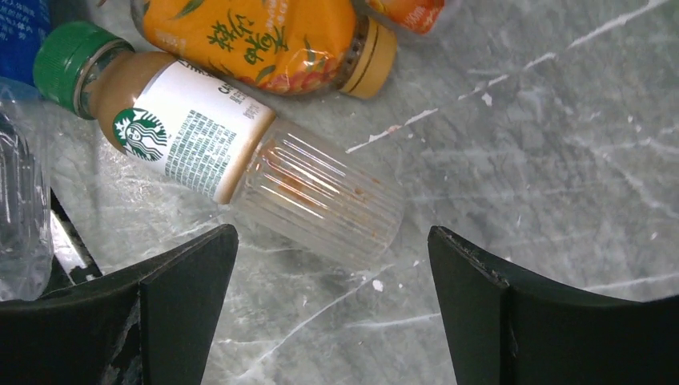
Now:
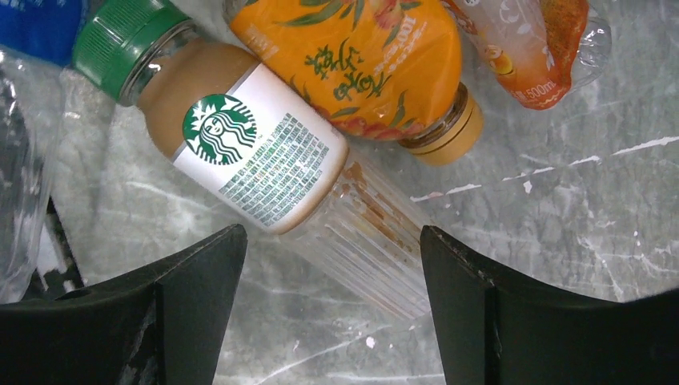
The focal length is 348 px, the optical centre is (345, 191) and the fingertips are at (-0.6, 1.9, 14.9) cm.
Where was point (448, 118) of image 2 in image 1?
[357, 46]
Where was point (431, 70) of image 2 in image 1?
[316, 8]
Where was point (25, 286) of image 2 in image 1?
[45, 285]
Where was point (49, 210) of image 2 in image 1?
[62, 218]
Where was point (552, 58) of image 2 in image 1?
out of view
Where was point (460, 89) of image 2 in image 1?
[359, 17]
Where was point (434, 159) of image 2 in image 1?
[365, 92]
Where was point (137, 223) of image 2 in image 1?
[133, 213]
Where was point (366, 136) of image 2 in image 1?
[294, 90]
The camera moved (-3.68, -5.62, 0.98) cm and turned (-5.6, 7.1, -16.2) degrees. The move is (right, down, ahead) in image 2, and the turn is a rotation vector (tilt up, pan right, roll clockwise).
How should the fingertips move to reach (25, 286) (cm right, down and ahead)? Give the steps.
In image 1: (45, 285)
Lens distortion: small
Without the rotation = (45, 285) rotated by (5.6, -7.1, 16.2) degrees = (-47, 156)
Parallax in y = 156 - 286 = -130 px
Pixels from centre = 156 - 191 = -35 px
Depth = (focal length * move down - pixels from centre * move ahead) / parallax = (348 * (-5.62) - (-35) * 0.98) / (-130) = (-1955.76 - (-34.3)) / (-130) = -1921.46 / (-130) = 14.8 cm
Right of the camera ≈ -13.8 cm
Down from the camera ≈ 4.1 cm
From the fingertips = (right, down, depth) - fingertips = (-13.8, 4.1, 14.8) - (-0.6, 1.9, 14.9) = (-13.2, 2.2, -0.1) cm
Between the fingers? no
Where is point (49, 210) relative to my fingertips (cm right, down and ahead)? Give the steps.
In image 1: (62, 218)
Lens distortion: small
Without the rotation = (62, 218) rotated by (5.6, -7.1, 16.2) degrees = (-11, 88)
Parallax in y = 88 - 210 = -122 px
Pixels from centre = 88 - 191 = -103 px
Depth = (focal length * move down - pixels from centre * move ahead) / parallax = (348 * (-5.62) - (-103) * 0.98) / (-122) = (-1955.76 - (-100.94)) / (-122) = -1854.82 / (-122) = 15.2 cm
Right of the camera ≈ -13.1 cm
Down from the camera ≈ 0.9 cm
From the fingertips = (right, down, depth) - fingertips = (-13.1, 0.9, 15.2) - (-0.6, 1.9, 14.9) = (-12.5, -1.0, 0.3) cm
Between the fingers? no
